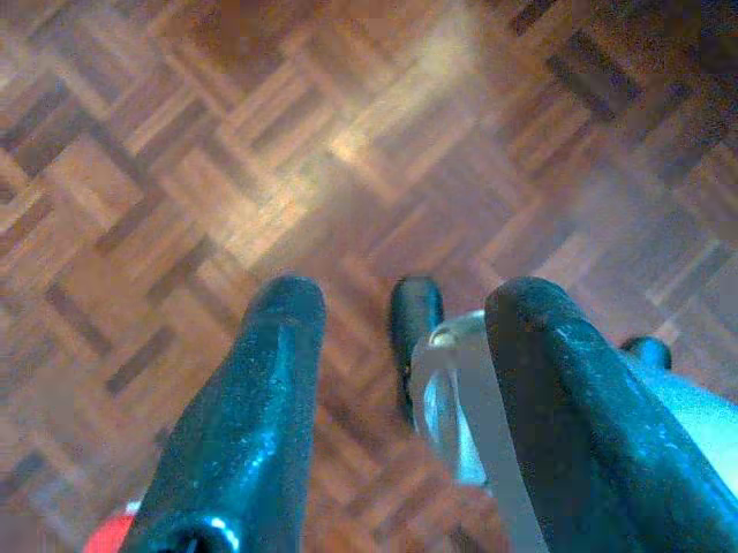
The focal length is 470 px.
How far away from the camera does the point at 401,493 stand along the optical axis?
642 millimetres

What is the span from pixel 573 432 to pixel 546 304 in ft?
0.085

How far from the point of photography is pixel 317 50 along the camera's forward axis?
0.648 meters

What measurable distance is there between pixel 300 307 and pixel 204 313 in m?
0.598

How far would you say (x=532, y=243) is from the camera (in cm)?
64.6

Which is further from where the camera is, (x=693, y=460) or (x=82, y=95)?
(x=82, y=95)

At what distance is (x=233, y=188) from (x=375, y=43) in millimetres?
285

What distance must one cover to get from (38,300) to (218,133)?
0.341 m

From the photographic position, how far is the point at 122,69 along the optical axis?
64.5cm

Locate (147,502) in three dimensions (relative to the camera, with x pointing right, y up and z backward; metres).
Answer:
(-0.026, -0.026, -0.053)

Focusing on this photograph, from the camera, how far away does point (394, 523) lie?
641 mm

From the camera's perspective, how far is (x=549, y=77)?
651 millimetres

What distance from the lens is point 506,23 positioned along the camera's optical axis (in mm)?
653

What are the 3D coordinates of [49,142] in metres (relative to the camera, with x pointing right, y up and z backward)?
(-0.447, 0.186, -0.643)

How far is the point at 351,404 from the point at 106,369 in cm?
34.2

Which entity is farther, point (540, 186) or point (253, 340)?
point (540, 186)

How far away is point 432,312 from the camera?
2.004 feet

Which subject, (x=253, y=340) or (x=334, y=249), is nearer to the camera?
(x=253, y=340)

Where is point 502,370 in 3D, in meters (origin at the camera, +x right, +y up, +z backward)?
(0.027, -0.020, -0.096)

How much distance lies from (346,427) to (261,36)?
56.0 cm

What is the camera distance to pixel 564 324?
0.246 ft
